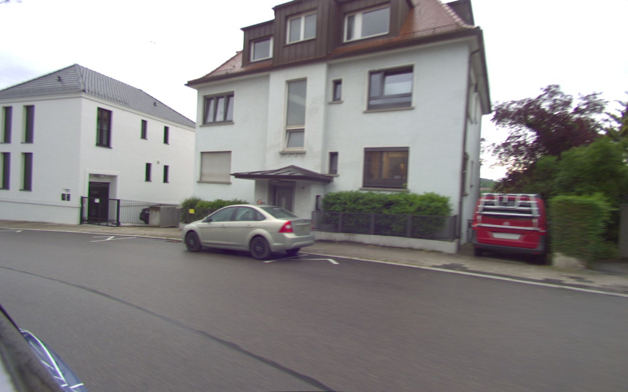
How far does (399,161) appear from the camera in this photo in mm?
12536

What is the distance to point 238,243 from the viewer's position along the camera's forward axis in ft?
29.6

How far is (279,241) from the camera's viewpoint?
8.44 metres

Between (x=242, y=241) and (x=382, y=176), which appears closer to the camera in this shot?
(x=242, y=241)

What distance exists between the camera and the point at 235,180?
16421mm

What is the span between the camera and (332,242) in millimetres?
12385

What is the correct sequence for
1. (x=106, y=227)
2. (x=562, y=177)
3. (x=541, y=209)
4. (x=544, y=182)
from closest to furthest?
(x=541, y=209) < (x=562, y=177) < (x=544, y=182) < (x=106, y=227)

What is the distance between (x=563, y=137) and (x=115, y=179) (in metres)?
26.3

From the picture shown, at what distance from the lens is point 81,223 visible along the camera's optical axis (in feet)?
62.8

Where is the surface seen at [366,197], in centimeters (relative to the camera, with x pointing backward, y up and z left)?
(-1215, -9, -212)

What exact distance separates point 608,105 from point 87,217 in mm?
27274

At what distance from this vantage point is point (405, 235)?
11113 mm

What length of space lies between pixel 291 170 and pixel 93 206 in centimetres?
1630

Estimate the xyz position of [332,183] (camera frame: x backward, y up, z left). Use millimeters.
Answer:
(-13633, 452, -969)

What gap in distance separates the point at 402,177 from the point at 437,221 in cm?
236

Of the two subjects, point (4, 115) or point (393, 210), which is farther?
point (4, 115)

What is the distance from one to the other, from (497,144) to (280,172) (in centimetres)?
1511

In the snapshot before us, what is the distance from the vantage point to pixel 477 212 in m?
9.58

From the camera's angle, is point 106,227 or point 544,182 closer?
point 544,182

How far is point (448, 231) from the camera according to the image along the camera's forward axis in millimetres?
11260

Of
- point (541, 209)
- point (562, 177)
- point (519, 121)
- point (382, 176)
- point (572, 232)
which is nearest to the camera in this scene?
point (572, 232)

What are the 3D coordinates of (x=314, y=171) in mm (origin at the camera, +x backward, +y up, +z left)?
(-13704, 963, -241)

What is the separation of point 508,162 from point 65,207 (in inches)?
1051
